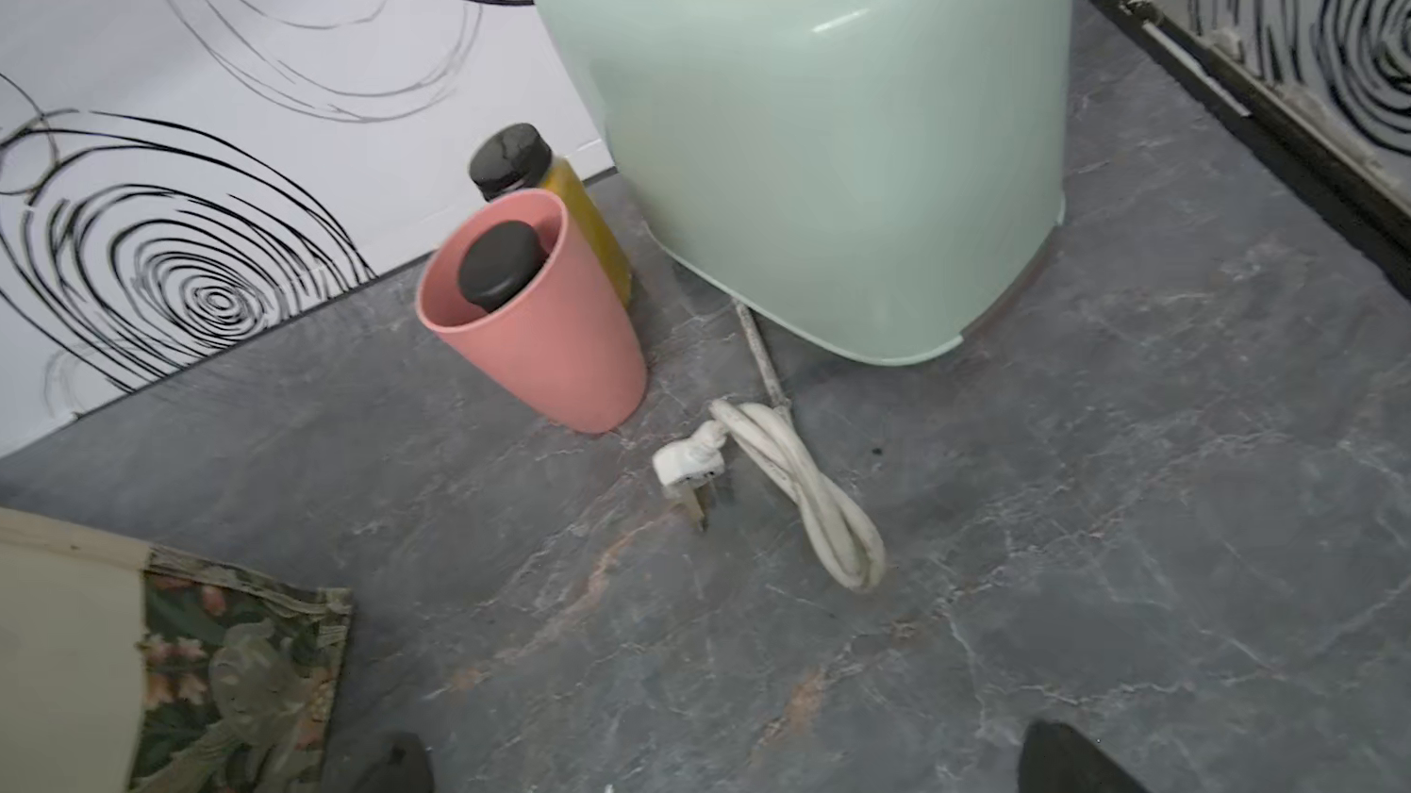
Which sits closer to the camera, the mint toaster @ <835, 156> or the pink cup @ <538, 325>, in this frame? It looks like the mint toaster is nearer.
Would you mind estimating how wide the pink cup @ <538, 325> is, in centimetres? Somewhere near 7.0 cm.
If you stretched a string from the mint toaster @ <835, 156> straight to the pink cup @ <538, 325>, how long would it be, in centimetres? They're about 13.7 cm apart.
